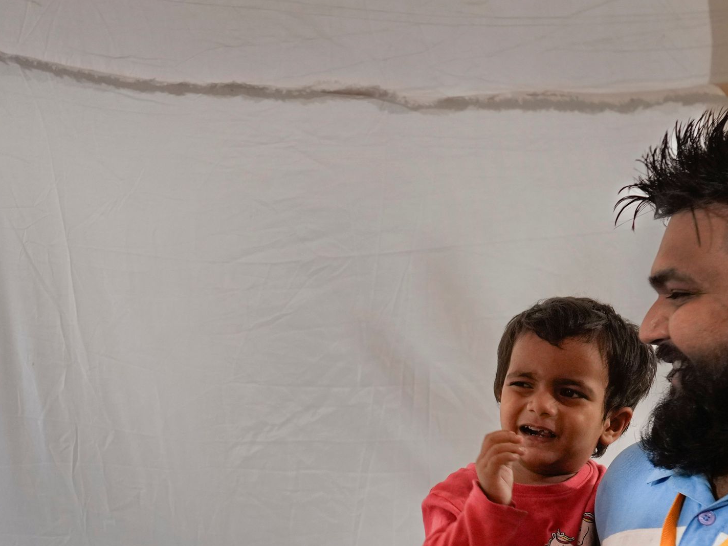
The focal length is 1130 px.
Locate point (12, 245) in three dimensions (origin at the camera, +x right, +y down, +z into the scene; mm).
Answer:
(-599, -45, 1904)

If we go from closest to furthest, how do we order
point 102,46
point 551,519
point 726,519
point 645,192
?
point 726,519, point 645,192, point 551,519, point 102,46

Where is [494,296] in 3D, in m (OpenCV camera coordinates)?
(0.24, 0.05, 2.18)

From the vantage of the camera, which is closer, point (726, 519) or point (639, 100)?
point (726, 519)

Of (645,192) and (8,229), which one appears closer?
(645,192)

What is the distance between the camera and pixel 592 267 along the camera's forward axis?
87.5 inches

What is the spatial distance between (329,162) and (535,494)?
76cm

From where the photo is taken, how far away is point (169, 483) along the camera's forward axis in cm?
199

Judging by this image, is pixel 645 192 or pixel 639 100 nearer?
pixel 645 192

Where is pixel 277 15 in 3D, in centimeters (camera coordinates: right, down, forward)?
(-15, -44, 202)

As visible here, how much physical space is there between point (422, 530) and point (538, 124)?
0.79 meters

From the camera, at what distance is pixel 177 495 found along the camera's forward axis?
1991 millimetres

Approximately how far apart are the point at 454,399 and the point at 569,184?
457 millimetres

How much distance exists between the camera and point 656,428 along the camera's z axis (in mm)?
1260

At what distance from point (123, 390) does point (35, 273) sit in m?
0.25

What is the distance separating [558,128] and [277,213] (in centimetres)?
56

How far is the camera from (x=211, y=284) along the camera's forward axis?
2.03 meters

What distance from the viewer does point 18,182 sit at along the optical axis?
75.5 inches

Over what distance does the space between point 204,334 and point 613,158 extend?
2.77 ft

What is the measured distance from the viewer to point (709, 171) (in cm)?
126

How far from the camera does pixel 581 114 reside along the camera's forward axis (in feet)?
7.26

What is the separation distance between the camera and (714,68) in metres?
2.25

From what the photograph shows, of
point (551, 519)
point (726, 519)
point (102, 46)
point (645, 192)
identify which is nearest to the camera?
point (726, 519)
